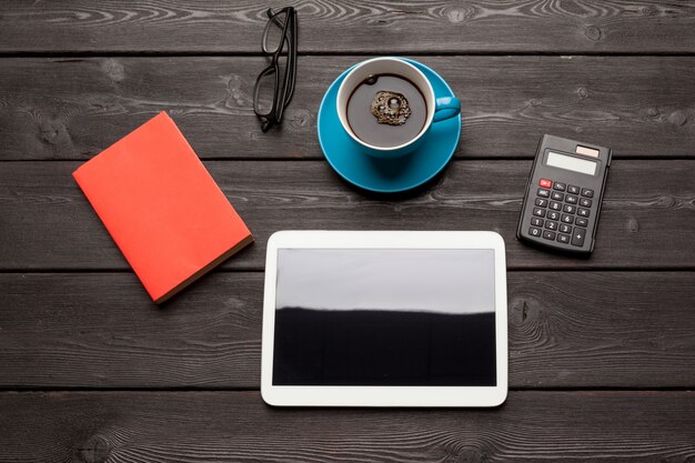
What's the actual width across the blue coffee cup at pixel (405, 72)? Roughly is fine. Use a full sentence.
Width-wise, the blue coffee cup at pixel (405, 72) comes in at 12 cm.
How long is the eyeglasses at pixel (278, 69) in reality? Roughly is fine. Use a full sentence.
Judging from the image, the eyeglasses at pixel (278, 69) is about 13 cm long.
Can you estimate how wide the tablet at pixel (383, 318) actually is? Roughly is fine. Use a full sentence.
Edge to edge, the tablet at pixel (383, 318) spans 24 cm.
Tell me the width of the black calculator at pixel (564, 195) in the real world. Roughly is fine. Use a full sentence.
Measured across, the black calculator at pixel (564, 195) comes to 8 cm.
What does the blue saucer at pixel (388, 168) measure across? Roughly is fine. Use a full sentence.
The real-world width of the blue saucer at pixel (388, 168) is close to 14 cm.
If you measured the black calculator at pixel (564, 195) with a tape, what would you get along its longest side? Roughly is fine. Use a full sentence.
In real life, the black calculator at pixel (564, 195) is about 11 cm long.
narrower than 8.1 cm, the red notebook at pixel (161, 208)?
No.
